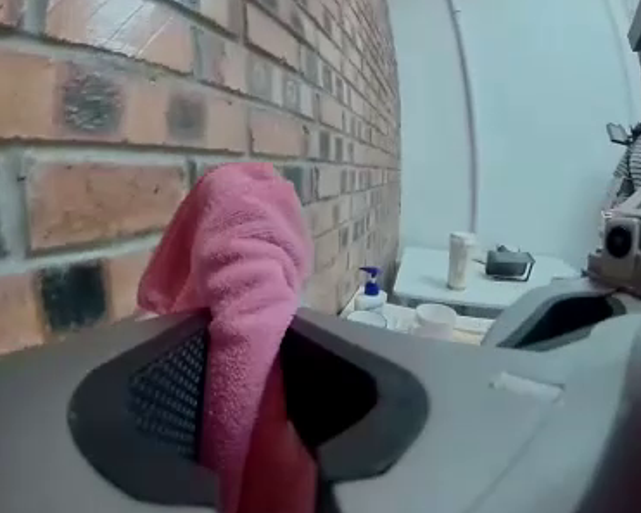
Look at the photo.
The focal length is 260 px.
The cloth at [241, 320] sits 0.09 meters from the camera.
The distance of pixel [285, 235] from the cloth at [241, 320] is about 0.04 meters.
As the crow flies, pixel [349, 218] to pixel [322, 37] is 0.37 meters.
